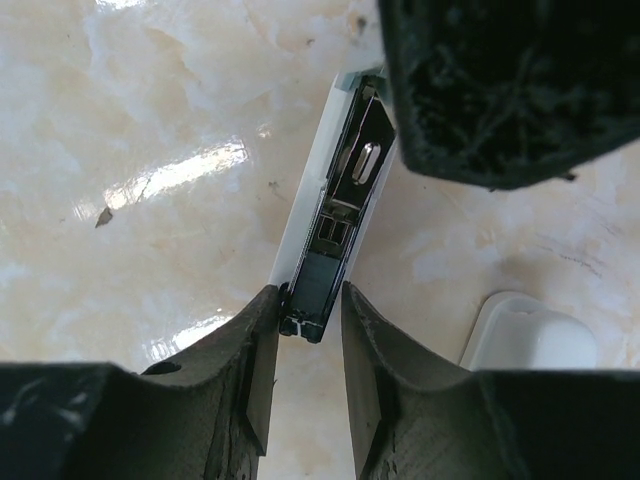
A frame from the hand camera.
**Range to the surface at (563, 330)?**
14 cm

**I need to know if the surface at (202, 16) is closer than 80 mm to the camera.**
No

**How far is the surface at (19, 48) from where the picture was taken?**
13 cm

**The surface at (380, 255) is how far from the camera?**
16 cm

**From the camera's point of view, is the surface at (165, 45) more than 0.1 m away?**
Yes

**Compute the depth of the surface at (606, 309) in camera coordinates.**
18 cm

